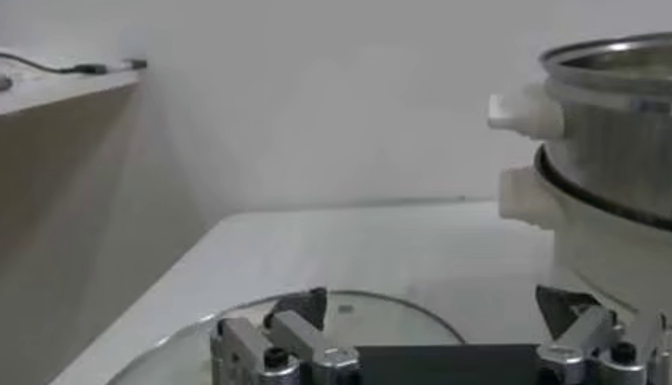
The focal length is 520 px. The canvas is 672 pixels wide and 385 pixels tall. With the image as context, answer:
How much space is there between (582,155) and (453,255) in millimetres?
291

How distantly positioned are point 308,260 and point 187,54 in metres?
0.325

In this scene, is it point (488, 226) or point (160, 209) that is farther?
point (160, 209)

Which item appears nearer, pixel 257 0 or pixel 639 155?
pixel 639 155

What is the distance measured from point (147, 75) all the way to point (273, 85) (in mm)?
172

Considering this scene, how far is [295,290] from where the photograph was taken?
21.03 inches

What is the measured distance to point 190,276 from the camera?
596 millimetres

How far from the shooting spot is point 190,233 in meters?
0.797

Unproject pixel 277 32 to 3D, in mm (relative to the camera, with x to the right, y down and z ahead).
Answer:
(-72, -204, 676)

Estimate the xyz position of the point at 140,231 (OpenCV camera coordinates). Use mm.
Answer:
(-282, 56, 812)

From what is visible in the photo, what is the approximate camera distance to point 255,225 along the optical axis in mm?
712

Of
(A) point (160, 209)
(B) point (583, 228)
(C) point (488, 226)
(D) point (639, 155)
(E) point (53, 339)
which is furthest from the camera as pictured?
(E) point (53, 339)

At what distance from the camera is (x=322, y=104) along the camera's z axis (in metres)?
0.695

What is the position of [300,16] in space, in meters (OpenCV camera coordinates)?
(-0.044, -0.222, 0.663)

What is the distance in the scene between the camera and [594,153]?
0.268 meters

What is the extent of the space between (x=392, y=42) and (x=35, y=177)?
552 millimetres

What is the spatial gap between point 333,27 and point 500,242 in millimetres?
336

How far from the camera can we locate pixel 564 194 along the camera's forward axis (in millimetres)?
293

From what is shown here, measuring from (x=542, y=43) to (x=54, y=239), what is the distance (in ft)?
2.467

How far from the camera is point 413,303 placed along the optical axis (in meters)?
0.480

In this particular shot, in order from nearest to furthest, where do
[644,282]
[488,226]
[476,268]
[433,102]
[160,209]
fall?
[644,282], [476,268], [488,226], [433,102], [160,209]

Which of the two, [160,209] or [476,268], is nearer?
[476,268]

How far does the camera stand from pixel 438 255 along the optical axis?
0.562 metres
